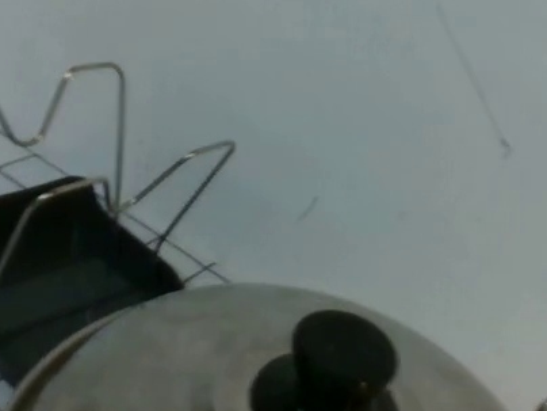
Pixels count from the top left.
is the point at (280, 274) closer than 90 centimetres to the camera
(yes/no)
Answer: yes
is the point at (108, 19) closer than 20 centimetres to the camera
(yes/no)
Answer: no
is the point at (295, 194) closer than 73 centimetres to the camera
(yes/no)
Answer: yes
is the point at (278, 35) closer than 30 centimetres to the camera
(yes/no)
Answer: no
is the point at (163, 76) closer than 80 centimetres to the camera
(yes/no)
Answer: yes
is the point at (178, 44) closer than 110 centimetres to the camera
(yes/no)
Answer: yes
